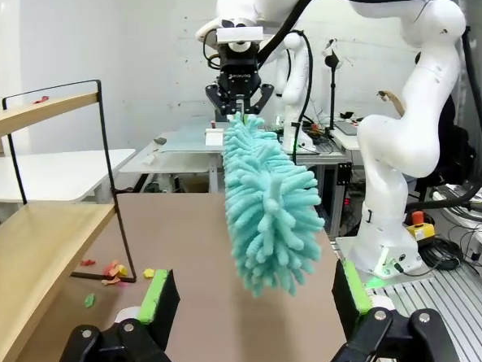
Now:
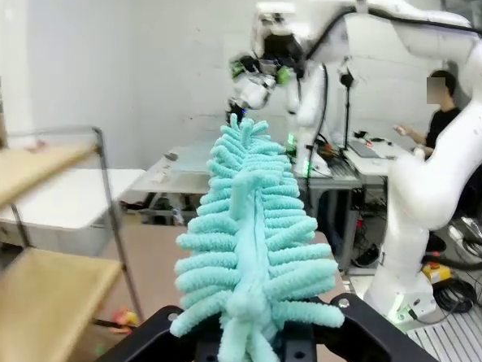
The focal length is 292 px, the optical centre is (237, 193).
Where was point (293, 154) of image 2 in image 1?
[280, 133]
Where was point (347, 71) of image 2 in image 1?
[332, 53]
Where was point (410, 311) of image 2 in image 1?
[396, 265]
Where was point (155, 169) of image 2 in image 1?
[145, 152]
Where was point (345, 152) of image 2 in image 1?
[331, 131]
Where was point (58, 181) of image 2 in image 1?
[50, 163]
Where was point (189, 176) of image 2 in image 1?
[180, 155]
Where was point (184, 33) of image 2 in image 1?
[170, 22]
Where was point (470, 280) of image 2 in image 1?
[455, 239]
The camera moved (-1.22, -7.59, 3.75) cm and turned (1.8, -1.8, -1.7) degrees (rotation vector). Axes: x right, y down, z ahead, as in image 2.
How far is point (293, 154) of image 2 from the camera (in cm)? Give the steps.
Match in image 1: (280, 133)
Lens distortion: small
Corrected for the turn = (280, 133) rotated by (-1.8, 1.8, 1.7) degrees = (291, 144)
Shift in y = 144 − 154 = -10 px
Pixels from centre = 144 − 193 = -49 px
Depth = (focal length × move down − pixels from centre × move ahead) ÷ shift = (292 × (-7.59) − (-49) × 3.75) ÷ (-10) = (-2216.28 − (-183.75)) ÷ (-10) = -2032.53 ÷ (-10) = 203.3 cm
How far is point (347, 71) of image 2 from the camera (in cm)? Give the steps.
Match in image 1: (332, 53)
Lens distortion: too large to triangulate
Estimated depth ≈ 181.7 cm
